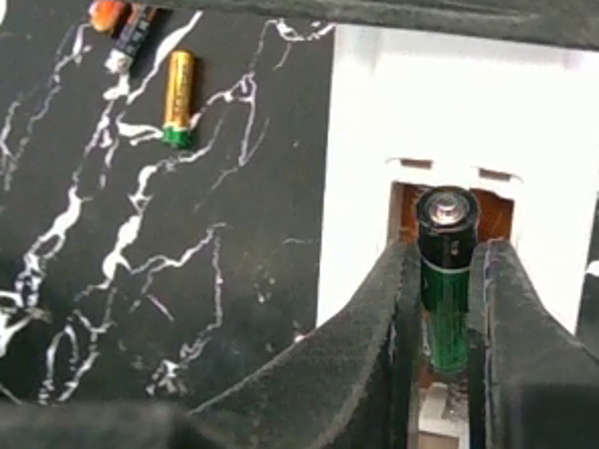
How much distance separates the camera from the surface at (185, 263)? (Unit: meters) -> 0.400 meters, roughly.
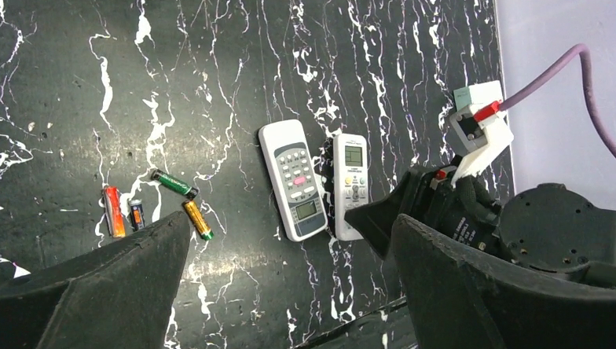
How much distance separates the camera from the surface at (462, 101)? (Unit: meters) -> 0.612 meters, roughly.
